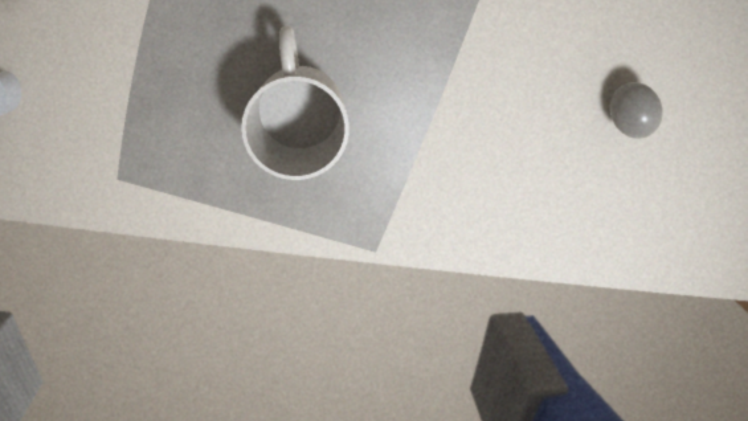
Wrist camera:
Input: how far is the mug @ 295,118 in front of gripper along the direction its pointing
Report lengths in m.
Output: 0.317 metres along the approach axis.
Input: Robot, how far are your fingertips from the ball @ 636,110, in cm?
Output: Looks like 41.3 centimetres.
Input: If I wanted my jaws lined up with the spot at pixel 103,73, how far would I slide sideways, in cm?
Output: About 18.1 centimetres to the left, I think.
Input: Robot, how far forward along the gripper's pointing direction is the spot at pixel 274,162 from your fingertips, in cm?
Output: Estimated 26.4 centimetres.
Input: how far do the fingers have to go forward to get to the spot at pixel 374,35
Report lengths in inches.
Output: 12.6 inches ahead.
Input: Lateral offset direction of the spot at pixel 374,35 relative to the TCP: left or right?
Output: Confirmed: right.
